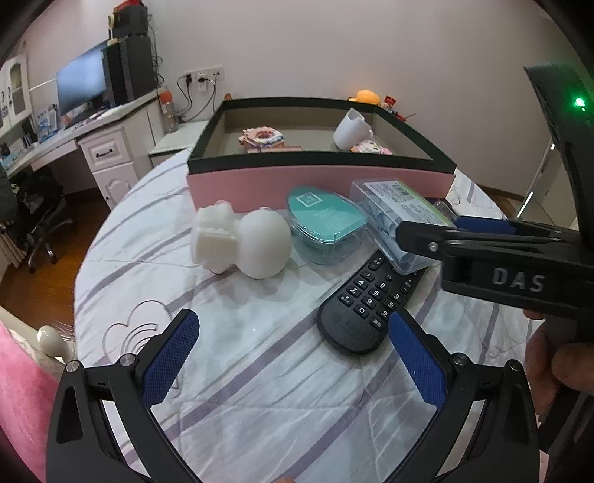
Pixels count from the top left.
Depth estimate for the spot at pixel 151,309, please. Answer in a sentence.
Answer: The spot at pixel 151,309 appears at a camera distance of 13.7 centimetres.
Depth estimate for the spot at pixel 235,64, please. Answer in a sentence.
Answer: The spot at pixel 235,64 appears at a camera distance of 98.1 centimetres.
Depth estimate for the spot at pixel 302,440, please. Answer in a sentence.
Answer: The spot at pixel 302,440 appears at a camera distance of 9.0 centimetres.
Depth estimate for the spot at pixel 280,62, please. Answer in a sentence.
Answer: The spot at pixel 280,62 appears at a camera distance of 100.4 centimetres.
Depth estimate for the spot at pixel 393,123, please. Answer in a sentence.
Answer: The spot at pixel 393,123 appears at a camera distance of 31.1 centimetres.
